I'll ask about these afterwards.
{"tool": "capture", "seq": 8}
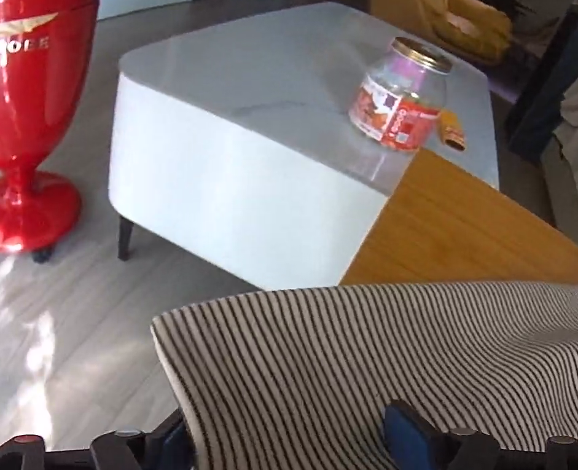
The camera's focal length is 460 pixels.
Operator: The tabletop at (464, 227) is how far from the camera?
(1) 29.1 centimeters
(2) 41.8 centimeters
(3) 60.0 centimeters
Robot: (1) 29.1 centimeters
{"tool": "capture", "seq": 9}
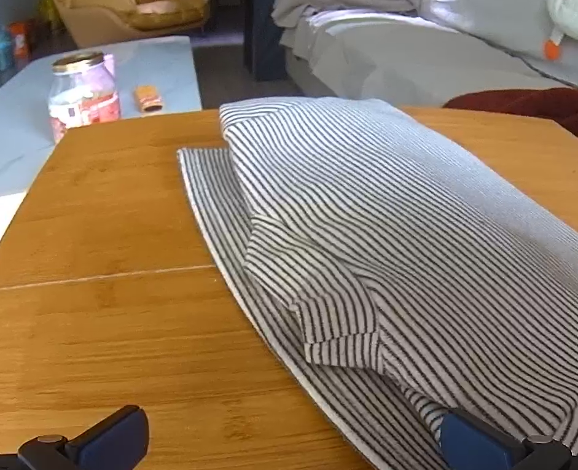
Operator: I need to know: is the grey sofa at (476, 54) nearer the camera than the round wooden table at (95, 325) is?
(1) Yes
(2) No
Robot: (2) No
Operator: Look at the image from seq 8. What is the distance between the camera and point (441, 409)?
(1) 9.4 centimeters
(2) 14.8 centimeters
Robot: (2) 14.8 centimeters
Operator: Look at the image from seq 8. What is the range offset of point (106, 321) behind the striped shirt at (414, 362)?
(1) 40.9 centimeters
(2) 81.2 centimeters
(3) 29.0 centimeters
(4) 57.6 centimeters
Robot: (4) 57.6 centimeters
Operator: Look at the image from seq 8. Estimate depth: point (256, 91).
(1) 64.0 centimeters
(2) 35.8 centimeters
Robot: (1) 64.0 centimeters
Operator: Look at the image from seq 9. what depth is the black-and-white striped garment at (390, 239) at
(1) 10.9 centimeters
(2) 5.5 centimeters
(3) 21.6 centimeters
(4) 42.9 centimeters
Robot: (3) 21.6 centimeters
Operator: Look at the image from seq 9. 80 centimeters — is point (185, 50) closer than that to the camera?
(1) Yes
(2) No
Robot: (2) No
